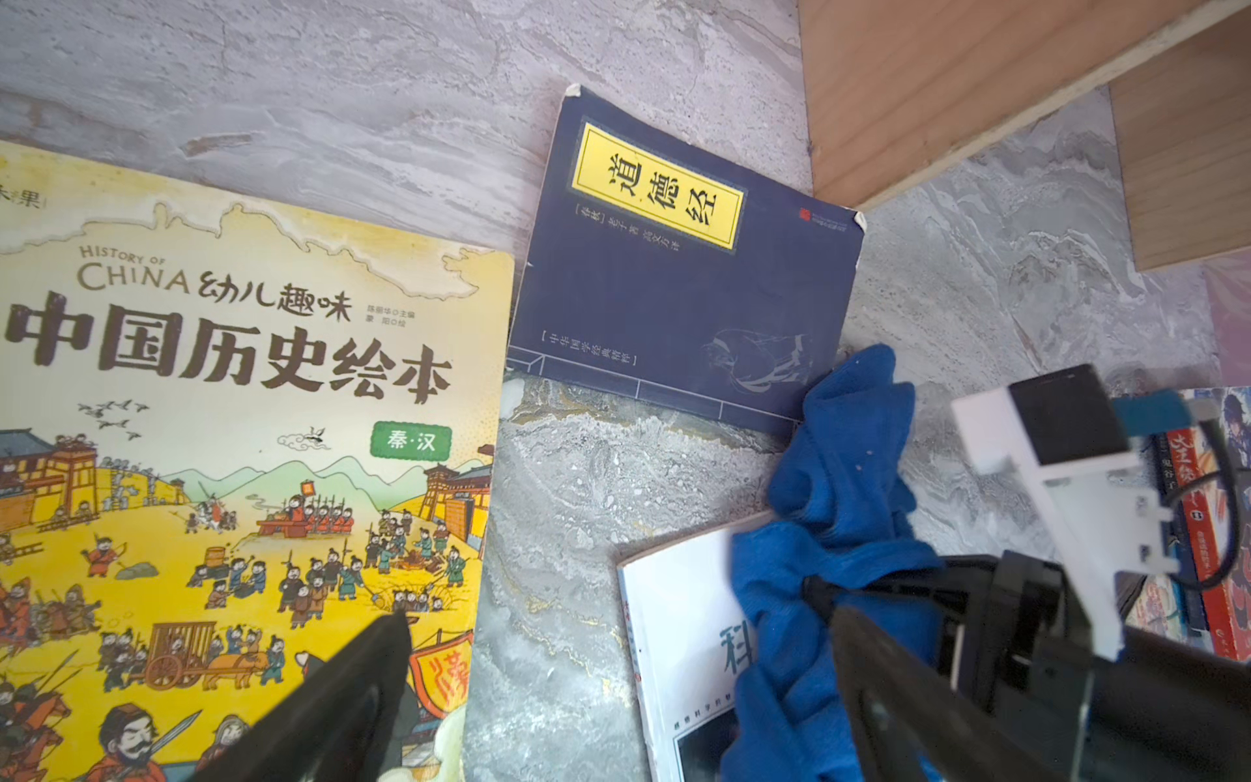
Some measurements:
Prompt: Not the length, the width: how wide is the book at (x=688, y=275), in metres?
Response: About 0.130m, judging by the image.

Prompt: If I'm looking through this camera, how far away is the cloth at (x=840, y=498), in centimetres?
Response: Maybe 21.5cm.

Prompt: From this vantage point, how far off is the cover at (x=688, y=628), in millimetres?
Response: It's roughly 223mm from the lens.

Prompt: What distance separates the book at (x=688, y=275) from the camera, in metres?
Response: It's roughly 0.232m from the lens.

